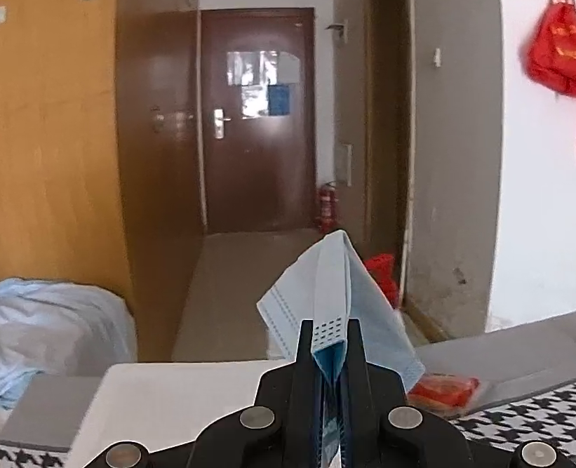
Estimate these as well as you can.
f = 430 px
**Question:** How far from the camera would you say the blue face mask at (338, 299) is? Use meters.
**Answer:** ~0.116 meters

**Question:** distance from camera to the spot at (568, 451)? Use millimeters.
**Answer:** ~343 millimeters

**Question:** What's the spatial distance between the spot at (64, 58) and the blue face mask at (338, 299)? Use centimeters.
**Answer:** ~142.4 centimeters

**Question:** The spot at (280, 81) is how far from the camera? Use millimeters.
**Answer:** ~3686 millimeters

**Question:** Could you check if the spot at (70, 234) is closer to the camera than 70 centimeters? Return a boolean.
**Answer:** False

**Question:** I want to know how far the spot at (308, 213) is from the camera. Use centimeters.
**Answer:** ~402.8 centimeters

